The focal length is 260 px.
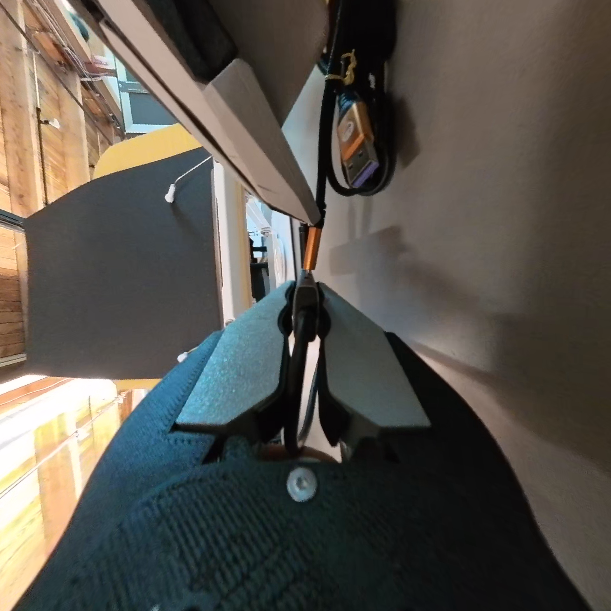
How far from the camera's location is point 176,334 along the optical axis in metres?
0.324

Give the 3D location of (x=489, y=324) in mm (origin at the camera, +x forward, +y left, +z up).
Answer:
(88, -63, -6)

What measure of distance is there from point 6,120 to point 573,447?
5.456m

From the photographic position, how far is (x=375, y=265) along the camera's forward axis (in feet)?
0.512

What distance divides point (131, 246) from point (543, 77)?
411 millimetres

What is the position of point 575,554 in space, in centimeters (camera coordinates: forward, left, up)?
(6.9, -7.3, -6.7)

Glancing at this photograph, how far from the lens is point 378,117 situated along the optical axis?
0.126 meters

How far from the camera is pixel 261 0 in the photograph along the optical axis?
0.076m

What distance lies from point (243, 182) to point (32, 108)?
17.566 feet

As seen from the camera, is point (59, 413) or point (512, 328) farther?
point (59, 413)

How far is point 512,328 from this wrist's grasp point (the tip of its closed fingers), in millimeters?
100

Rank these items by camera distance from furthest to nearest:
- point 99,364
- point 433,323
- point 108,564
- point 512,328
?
point 99,364 → point 433,323 → point 512,328 → point 108,564

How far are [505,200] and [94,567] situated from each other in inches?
5.00

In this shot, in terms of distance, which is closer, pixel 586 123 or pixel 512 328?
pixel 586 123

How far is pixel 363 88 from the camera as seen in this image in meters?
0.123

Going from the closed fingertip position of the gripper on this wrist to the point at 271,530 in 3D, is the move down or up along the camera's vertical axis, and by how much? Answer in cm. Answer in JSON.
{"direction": "down", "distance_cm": 5.3}

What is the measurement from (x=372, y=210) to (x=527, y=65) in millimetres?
87

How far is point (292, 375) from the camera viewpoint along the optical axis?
83 mm

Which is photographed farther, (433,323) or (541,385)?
(433,323)

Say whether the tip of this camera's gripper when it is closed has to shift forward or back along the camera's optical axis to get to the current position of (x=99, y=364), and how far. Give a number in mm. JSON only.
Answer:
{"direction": "forward", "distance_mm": 213}

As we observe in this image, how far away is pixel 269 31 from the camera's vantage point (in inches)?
3.15

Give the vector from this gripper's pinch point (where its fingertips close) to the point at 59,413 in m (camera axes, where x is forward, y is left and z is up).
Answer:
(2.440, 2.486, -1.104)

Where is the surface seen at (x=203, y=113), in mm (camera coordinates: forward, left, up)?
(80, 32, 60)

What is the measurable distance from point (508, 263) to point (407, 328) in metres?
0.058

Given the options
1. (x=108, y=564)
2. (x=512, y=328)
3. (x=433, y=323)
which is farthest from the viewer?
(x=433, y=323)

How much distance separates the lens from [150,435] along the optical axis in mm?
62

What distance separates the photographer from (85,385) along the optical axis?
306.6 cm
